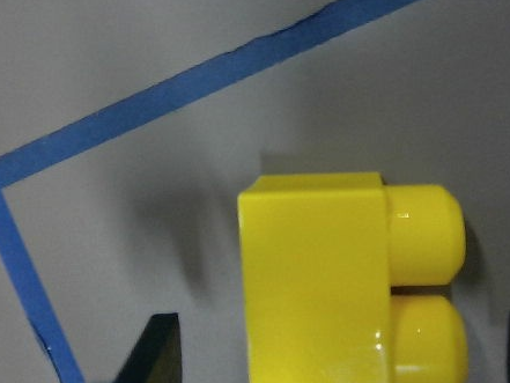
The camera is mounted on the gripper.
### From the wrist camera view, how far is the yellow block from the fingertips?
~0.037 metres

